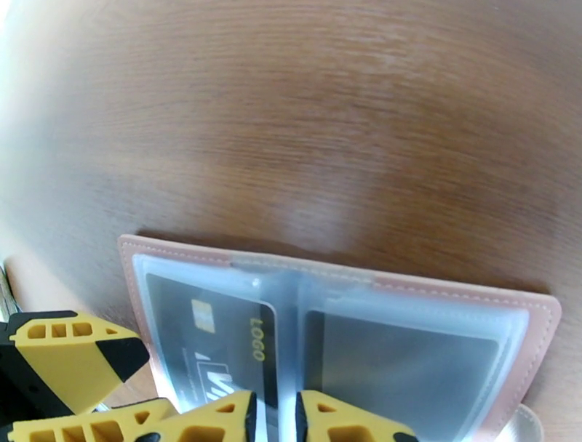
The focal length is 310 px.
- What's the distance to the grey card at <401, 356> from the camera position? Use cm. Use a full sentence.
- From where the picture was taken, the grey card at <401, 356> is about 8.0 cm away.
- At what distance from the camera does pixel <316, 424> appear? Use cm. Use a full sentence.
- Pixel <316, 424> is at a depth of 6.7 cm.
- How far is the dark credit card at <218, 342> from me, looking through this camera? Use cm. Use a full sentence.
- From the viewpoint of this photo, the dark credit card at <218, 342> is 10.7 cm away.
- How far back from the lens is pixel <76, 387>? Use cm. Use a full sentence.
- Pixel <76, 387> has a depth from the camera of 9.6 cm.
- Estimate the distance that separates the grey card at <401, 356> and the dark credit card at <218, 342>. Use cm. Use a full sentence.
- Taking depth into account, the grey card at <401, 356> and the dark credit card at <218, 342> are 6.5 cm apart.
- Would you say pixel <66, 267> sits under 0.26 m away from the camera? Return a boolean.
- True
